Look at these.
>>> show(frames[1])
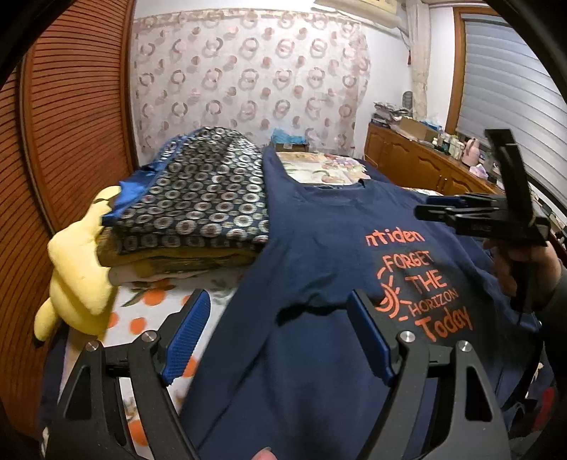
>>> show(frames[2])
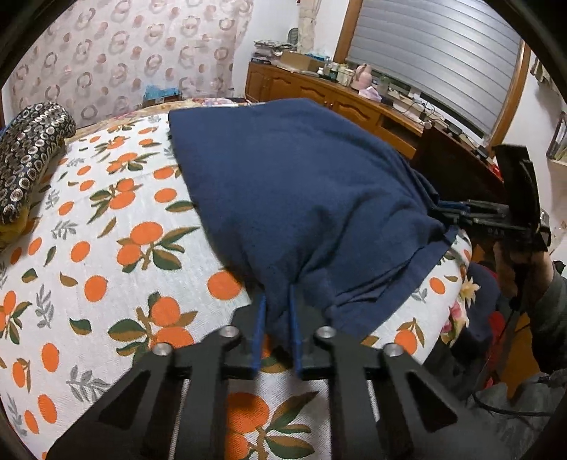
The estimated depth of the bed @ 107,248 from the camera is 12.3 cm.
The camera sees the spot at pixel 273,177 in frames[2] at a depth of 17.0 cm.
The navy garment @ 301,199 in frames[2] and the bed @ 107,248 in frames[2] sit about 14.8 cm from each other.
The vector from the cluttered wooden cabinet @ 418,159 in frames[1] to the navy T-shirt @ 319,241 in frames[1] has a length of 164.5 cm.
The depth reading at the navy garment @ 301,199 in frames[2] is 15.2 cm.
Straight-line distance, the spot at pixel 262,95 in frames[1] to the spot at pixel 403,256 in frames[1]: 188.3 cm.
